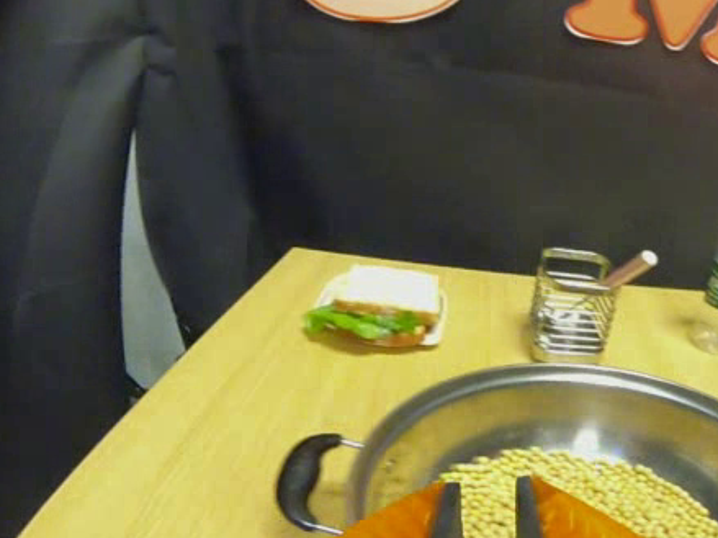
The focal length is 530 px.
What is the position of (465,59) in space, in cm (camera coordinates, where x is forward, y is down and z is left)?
(69.1, -34.4, -14.2)

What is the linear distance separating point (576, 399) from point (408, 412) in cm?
12.5

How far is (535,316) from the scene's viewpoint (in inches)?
20.03

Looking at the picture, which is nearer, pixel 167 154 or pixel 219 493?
pixel 219 493

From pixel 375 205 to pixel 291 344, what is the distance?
15.33 inches

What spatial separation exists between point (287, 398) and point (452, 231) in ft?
1.58

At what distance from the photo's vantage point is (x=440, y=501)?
12.5 cm

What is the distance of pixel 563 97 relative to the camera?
68.0 centimetres

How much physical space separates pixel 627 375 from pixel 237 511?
0.29m

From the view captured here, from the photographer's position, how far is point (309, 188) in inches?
33.52

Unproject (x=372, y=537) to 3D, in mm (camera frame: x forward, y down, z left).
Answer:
(109, 71, 1)

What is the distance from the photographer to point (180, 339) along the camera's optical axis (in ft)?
2.89

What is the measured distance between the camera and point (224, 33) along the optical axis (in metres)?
0.73

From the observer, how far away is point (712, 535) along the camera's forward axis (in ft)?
0.78

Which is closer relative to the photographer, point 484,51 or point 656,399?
point 656,399

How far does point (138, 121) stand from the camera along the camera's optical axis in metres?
0.71

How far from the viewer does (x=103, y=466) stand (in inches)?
12.84

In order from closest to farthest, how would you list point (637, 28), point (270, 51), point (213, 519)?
point (213, 519) < point (637, 28) < point (270, 51)

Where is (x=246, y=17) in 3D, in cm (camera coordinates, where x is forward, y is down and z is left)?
(71.4, -42.8, 19.8)

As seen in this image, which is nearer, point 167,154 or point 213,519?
point 213,519

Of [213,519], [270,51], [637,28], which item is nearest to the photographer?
[213,519]

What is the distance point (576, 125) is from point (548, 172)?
3.67 inches

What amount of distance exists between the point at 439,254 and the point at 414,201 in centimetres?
10.6
